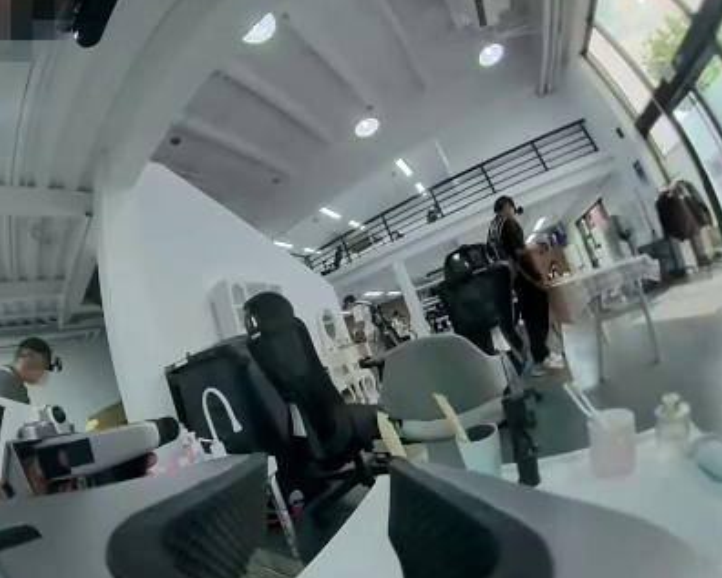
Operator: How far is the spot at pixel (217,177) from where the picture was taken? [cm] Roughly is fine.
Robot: About 629 centimeters
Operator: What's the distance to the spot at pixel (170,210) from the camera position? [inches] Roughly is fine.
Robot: About 109 inches
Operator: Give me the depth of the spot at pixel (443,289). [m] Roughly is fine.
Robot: About 1.60 meters
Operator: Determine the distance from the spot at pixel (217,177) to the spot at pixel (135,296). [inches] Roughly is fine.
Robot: About 242 inches
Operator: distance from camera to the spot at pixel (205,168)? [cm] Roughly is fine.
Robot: About 585 centimeters
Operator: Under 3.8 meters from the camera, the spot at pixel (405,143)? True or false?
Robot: False
